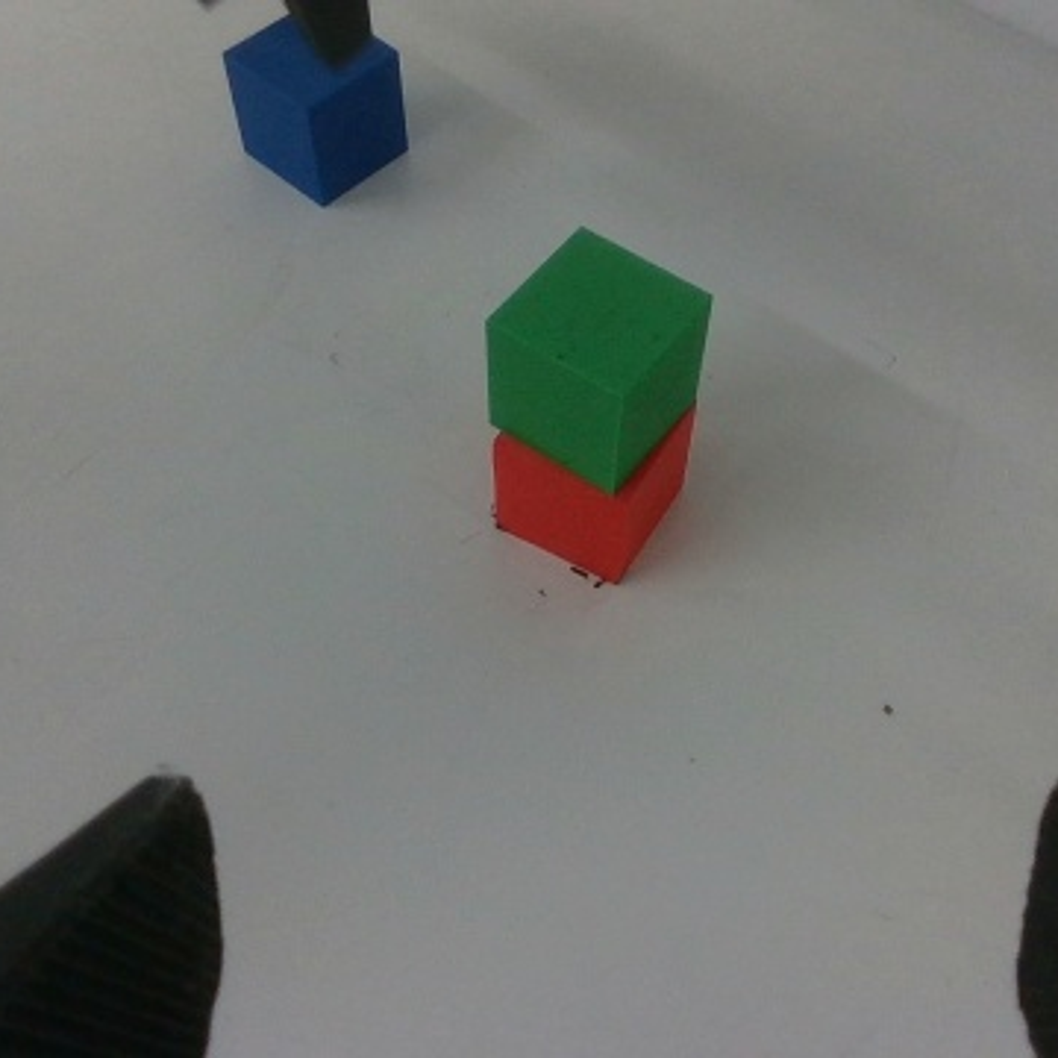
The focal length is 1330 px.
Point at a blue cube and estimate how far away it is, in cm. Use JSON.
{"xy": [315, 107], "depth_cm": 51.5}
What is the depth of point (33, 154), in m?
0.574
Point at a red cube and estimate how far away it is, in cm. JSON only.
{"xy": [595, 504], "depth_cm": 43.4}
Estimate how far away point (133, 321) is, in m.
0.525
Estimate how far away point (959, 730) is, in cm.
43.9
